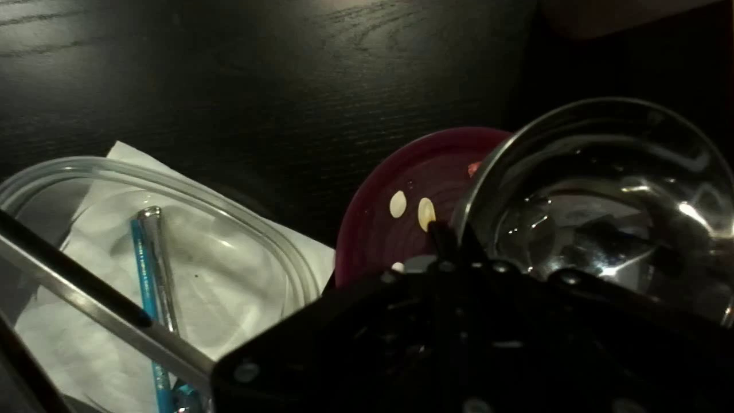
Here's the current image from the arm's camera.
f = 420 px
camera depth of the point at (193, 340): 0.287 m.
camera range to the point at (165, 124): 0.280 m.
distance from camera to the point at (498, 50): 0.300 m.
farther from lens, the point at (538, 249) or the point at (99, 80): The point at (99, 80).
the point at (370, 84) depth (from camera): 0.292 m.
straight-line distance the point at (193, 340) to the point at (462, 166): 0.222 m.
